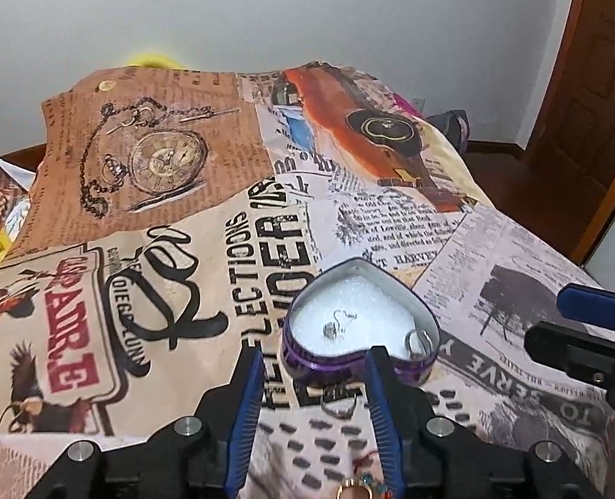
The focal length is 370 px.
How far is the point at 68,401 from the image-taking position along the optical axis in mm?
188

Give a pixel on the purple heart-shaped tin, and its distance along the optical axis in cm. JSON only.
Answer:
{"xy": [361, 320], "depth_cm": 24.1}

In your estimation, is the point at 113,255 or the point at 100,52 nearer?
the point at 113,255

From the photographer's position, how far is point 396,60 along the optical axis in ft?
4.84

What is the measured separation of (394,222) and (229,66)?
48.99 inches

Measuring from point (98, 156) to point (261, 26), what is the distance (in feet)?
3.41

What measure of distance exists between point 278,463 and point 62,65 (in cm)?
151.5

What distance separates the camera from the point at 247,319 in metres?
0.25

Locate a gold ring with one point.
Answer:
(354, 496)

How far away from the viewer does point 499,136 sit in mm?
1962

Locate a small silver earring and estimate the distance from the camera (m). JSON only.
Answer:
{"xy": [333, 327], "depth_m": 0.231}

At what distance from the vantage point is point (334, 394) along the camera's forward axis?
214mm

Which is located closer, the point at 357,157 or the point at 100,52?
the point at 357,157

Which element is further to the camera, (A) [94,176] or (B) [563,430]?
(A) [94,176]

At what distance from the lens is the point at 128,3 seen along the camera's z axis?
988 millimetres

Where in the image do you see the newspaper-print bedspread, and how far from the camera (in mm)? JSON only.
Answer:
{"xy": [172, 264], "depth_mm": 325}

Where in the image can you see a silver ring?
[419, 342]

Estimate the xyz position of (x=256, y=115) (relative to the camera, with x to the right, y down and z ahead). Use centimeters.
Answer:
(-8.8, -23.2, 59.9)

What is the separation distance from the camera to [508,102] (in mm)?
1789

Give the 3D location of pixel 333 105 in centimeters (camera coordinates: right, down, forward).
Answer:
(5.3, -30.5, 73.0)

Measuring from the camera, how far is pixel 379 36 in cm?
137.5

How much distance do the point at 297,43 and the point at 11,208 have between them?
3.885 feet
